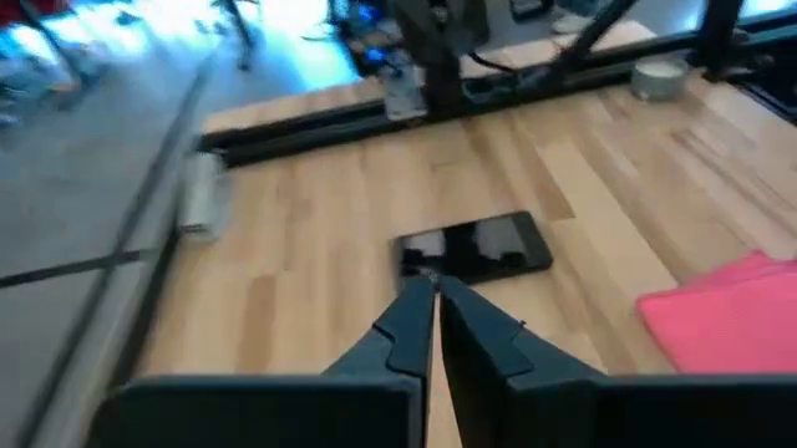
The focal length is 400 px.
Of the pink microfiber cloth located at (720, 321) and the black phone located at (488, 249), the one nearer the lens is the pink microfiber cloth.
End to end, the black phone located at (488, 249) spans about 14.5 cm.
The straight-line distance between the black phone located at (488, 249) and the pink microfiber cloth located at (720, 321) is 19.2 cm.
